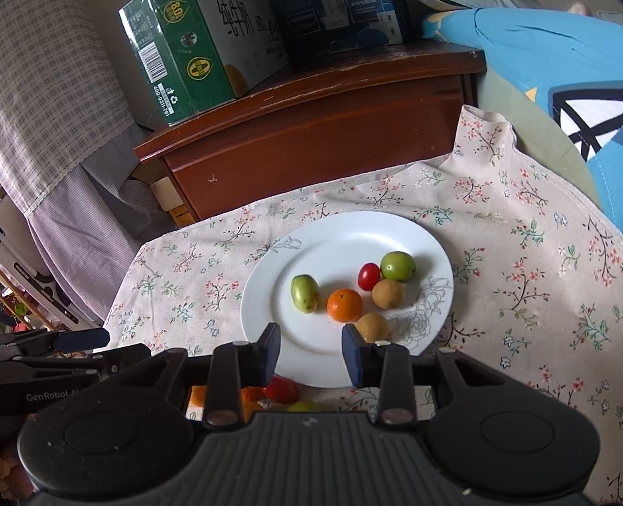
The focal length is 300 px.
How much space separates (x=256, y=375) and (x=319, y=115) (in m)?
0.335

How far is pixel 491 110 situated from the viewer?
0.957 feet

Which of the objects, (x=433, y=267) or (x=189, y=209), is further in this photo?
(x=189, y=209)

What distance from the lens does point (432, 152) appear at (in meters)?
0.376

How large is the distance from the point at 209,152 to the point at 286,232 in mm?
159

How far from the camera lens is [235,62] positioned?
1.035ft

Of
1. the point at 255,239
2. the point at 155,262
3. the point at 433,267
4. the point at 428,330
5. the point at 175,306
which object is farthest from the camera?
the point at 155,262

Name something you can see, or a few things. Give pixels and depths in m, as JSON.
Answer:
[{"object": "round green fruit", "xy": [398, 266], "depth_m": 0.252}, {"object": "white plate", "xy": [333, 244], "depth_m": 0.332}, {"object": "oval green fruit", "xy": [304, 294], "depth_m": 0.264}, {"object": "cherry tomato", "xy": [369, 276], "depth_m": 0.266}]

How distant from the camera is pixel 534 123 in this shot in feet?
0.683

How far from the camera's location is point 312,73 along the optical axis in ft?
1.040

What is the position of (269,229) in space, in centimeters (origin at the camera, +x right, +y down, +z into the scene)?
(-5.7, -3.1, 39.4)

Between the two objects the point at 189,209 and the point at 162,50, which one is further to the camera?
the point at 189,209

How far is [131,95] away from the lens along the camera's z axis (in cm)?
61.5

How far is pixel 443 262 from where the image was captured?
0.840 ft

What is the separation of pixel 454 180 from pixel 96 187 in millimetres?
650

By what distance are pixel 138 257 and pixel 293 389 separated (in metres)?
0.387

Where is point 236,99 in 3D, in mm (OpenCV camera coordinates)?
(-91, -189, 323)

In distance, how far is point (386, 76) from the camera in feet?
0.969
